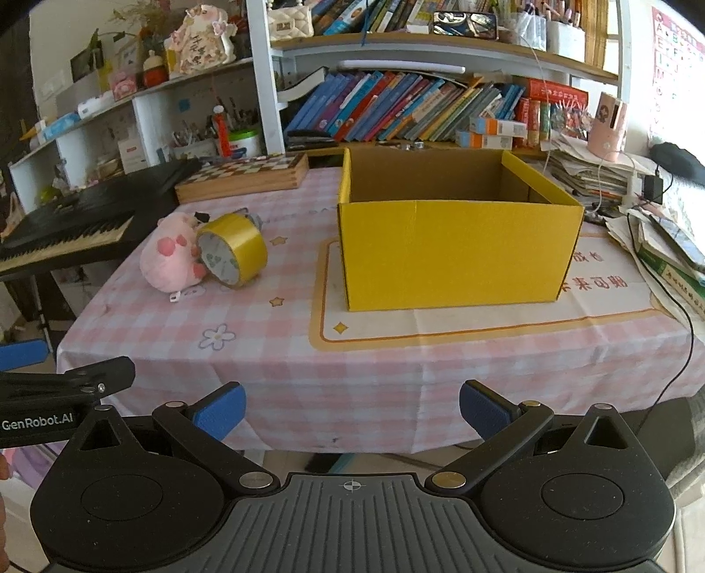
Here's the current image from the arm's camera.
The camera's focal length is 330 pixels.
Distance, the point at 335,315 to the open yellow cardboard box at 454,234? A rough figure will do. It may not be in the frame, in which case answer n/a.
0.14 m or so.
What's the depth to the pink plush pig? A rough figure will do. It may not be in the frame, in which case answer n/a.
Roughly 0.33 m.
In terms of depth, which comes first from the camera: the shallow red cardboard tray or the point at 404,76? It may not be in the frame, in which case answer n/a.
n/a
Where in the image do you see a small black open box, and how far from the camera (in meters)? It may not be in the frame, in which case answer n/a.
n/a
